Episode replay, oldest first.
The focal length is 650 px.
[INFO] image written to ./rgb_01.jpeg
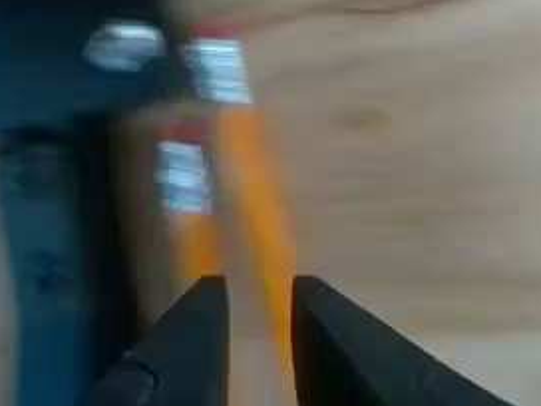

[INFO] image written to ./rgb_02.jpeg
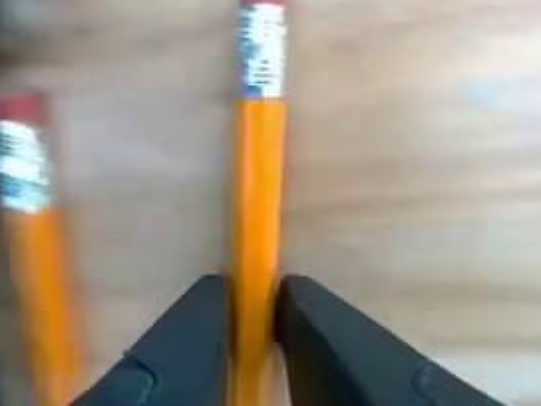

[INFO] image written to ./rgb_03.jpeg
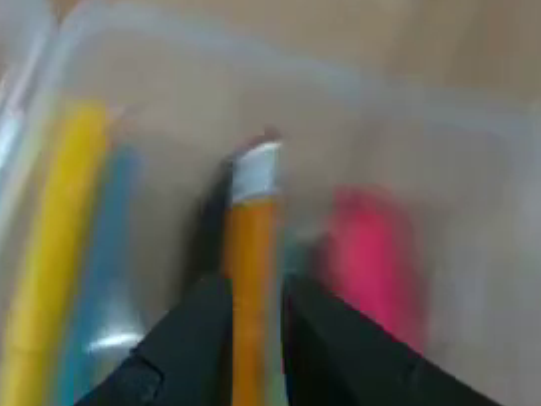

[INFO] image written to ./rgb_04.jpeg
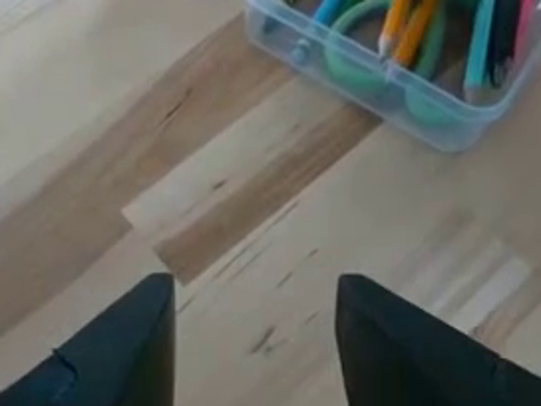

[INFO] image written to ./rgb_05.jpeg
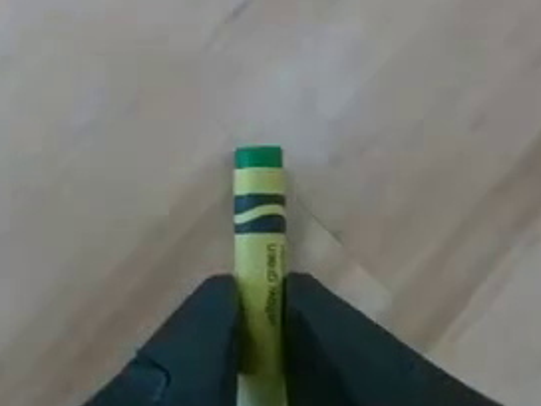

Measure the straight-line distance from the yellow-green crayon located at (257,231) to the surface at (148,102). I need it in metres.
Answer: 0.029
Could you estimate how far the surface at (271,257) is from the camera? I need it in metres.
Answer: 0.102
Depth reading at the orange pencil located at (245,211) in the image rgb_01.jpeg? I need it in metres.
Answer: 0.161
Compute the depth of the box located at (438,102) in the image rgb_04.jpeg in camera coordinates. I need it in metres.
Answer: 0.300
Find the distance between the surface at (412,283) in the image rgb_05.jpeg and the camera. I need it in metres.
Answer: 0.114
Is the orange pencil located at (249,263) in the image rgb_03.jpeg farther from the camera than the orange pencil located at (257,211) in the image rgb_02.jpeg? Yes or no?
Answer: yes
